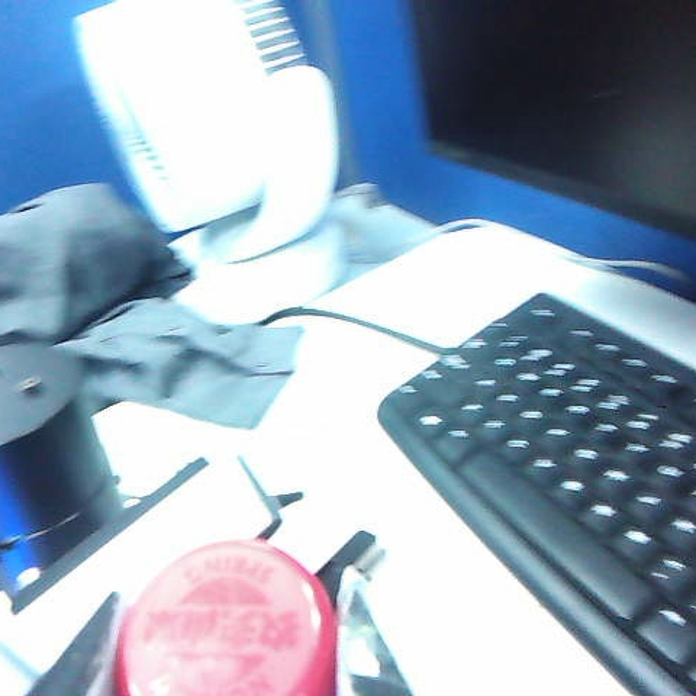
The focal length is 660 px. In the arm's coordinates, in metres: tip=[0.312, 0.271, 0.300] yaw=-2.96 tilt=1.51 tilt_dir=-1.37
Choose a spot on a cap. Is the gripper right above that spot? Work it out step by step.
Cap: pixel (225, 635)
Where the gripper would land: (232, 602)
Offset right in the image ≈ 0.000 m
Offset up in the image ≈ -0.005 m
Image right, in the arm's axes = (cos(yaw), sin(yaw)) = (cos(-2.96), sin(-2.96)) = (-0.984, -0.181)
Image up, in the arm's axes = (-sin(yaw), cos(yaw)) = (0.181, -0.984)
Move = offset right * image right + offset up * image up = 0.000 * (-0.984, -0.181) + (-0.005) * (0.181, -0.984) = (-0.001, 0.005) m
Target = tip + move = (0.312, 0.271) + (-0.001, 0.005) = (0.311, 0.276) m
Length of the move = sqrt((-0.001)^2 + 0.005^2) = 0.005 m
Lined up (within 0.02 m)? 0.005 < 0.02, so yes
